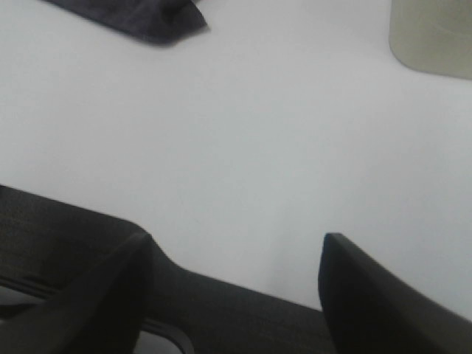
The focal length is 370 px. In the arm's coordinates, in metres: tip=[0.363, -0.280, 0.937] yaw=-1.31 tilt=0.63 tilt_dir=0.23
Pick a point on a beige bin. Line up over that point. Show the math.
Beige bin: pixel (430, 29)
Spot straight below the gripper: (224, 261)
Offset right in the picture ≈ 0.157 m
Offset up in the picture ≈ 0.177 m
Picture right, in the arm's axes = (cos(yaw), sin(yaw)) = (cos(-1.31), sin(-1.31)) = (0.258, -0.966)
Picture up, in the arm's axes = (-sin(yaw), cos(yaw)) = (0.966, 0.258)
Move = offset right × picture right + offset up × picture up = 0.157 × (0.258, -0.966) + 0.177 × (0.966, 0.258) = (0.211, -0.106) m
Goal = tip + move = (0.363, -0.280) + (0.211, -0.106) = (0.574, -0.386) m
Distance to move = √(0.211² + (-0.106)²) = 0.236 m
Lined up before moving (within 0.02 m)? 0.236 ≥ 0.02, so no
